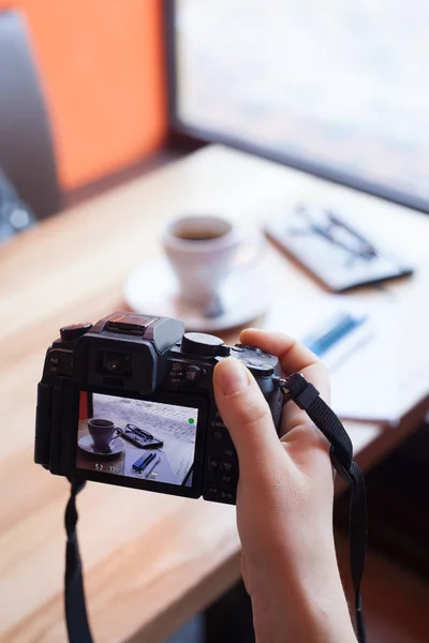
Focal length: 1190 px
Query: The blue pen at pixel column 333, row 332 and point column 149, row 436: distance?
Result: Looks like 0.31m.
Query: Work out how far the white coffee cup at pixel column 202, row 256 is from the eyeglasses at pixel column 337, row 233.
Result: It's about 0.25m.
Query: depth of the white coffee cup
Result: Approximately 1.22m.
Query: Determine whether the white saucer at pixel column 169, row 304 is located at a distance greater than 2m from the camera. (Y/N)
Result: N
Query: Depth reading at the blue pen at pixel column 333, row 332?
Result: Roughly 1.22m.
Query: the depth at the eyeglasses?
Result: Roughly 1.41m.
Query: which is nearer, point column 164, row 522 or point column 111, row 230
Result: Point column 164, row 522 is closer to the camera.
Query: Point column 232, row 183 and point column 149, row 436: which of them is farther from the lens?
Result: My answer is point column 232, row 183.
